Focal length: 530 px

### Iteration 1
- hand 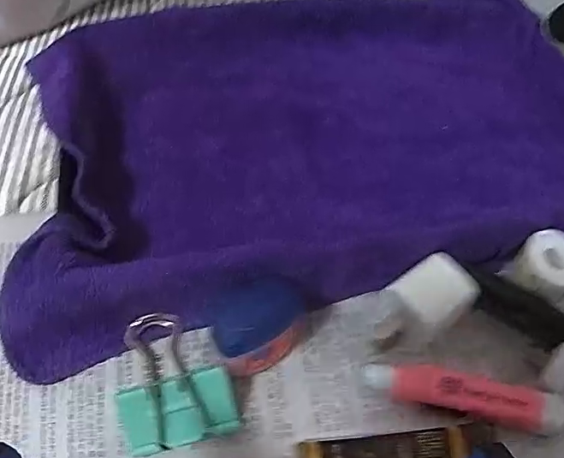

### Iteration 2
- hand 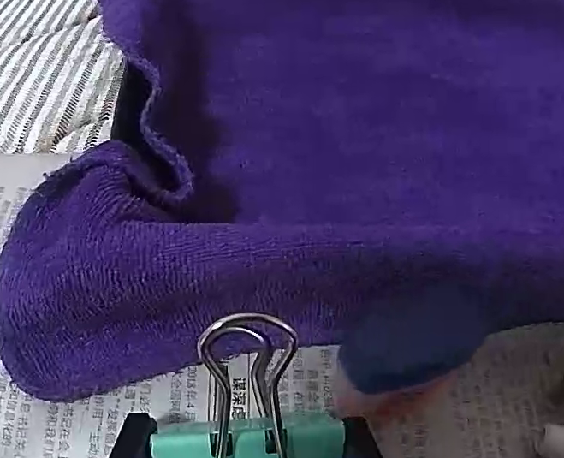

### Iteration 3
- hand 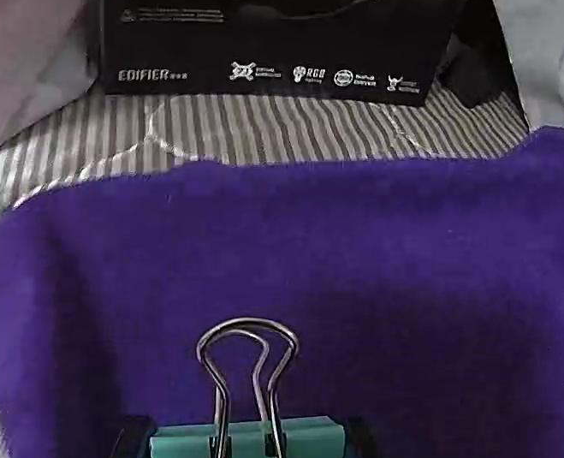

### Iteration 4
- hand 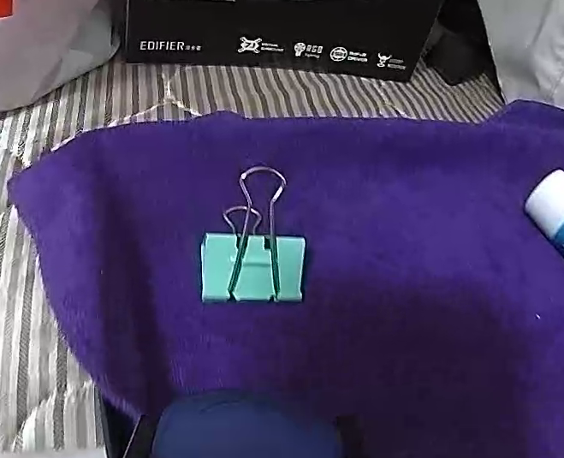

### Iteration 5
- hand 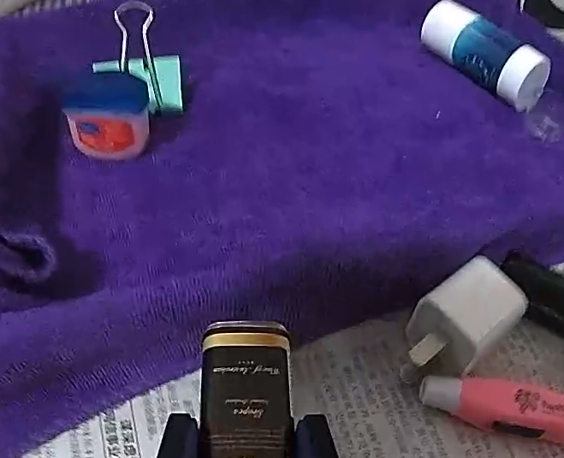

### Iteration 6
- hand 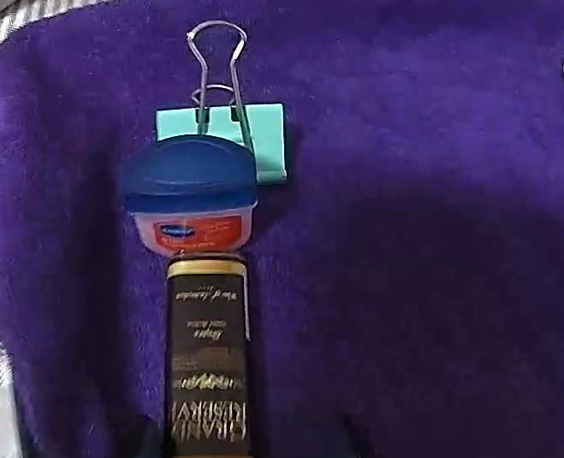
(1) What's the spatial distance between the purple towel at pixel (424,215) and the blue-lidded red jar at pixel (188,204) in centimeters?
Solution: approximately 8.3 cm
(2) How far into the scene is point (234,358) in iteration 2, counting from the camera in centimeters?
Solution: approximately 13.5 cm
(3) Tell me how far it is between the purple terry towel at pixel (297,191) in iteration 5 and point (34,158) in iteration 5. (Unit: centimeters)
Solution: approximately 10.7 cm
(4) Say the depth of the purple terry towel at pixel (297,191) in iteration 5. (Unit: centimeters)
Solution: approximately 21.1 cm
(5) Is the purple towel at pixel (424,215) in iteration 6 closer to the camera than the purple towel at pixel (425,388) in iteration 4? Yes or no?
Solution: yes
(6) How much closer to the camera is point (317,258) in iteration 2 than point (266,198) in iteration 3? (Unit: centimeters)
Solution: 9.5 cm
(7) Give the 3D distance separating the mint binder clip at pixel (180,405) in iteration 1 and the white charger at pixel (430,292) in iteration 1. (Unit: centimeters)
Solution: approximately 10.6 cm
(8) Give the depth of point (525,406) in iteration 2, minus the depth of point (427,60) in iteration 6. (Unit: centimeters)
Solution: -9.1 cm
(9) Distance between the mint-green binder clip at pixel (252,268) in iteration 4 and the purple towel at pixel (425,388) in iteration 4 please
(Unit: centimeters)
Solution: approximately 8.8 cm
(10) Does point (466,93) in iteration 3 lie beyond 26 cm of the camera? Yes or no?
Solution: yes
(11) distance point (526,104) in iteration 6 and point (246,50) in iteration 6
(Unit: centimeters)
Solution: approximately 12.7 cm
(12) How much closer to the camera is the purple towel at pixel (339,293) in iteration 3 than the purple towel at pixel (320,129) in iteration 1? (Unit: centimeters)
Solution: 7.7 cm
